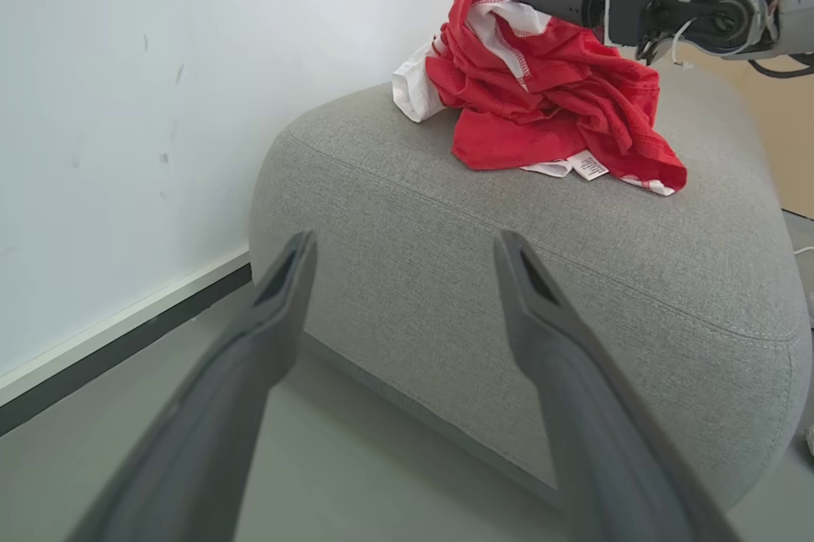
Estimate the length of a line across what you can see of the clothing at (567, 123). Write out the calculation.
True span ≈ 25.6 cm
Edge pixels: (440, 32), (667, 194)
Apparent span = √((667 − 440)² + (194 − 32)²) = 279 px
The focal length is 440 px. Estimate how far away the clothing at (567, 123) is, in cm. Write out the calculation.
Depth = focal length × true span / apparent span = 440 × 25.6 / 279 = 40.4 cm
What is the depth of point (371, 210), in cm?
41.9
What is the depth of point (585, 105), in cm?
39.2
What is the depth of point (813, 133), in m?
1.250
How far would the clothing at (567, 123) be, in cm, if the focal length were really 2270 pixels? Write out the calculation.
Depth = focal length × true span / apparent span = 2270 × 25.6 / 279 = 208.3 cm
